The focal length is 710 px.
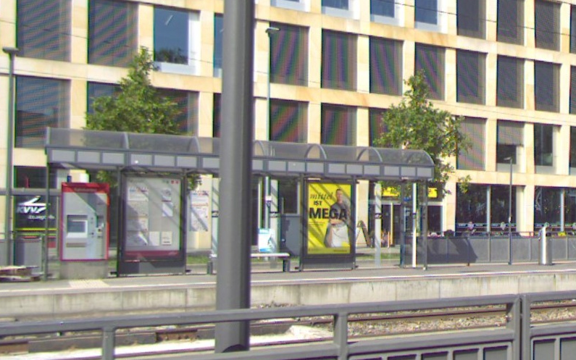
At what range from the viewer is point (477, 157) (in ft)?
133

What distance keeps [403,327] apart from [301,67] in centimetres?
2892

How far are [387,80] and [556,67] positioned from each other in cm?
1181

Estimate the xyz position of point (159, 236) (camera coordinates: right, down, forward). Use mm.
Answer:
(-2789, 1235, 17094)

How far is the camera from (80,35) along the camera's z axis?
113 feet

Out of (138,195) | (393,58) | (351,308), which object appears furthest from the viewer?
(393,58)

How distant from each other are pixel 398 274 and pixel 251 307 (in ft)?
11.1

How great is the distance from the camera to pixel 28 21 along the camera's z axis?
112ft

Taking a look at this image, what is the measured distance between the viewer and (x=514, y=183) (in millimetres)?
41423

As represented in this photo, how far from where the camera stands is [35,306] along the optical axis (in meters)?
12.2

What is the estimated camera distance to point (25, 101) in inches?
1336

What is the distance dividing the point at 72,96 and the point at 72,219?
62.4 ft

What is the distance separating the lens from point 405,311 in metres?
11.6

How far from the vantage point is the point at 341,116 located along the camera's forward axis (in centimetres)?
3816

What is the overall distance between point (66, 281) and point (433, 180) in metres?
21.7

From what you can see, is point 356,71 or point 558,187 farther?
point 558,187

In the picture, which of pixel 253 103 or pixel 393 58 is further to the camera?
pixel 393 58

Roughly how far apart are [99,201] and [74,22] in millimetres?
20083

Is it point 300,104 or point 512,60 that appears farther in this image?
point 512,60

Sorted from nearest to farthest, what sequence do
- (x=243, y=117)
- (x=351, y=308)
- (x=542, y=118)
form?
1. (x=351, y=308)
2. (x=243, y=117)
3. (x=542, y=118)

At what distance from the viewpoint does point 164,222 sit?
56.4ft

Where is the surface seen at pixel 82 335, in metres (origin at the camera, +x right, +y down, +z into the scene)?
(-2.60, 1.97, 10.12)

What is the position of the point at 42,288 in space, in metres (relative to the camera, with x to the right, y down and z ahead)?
(-3.72, 1.65, 12.25)
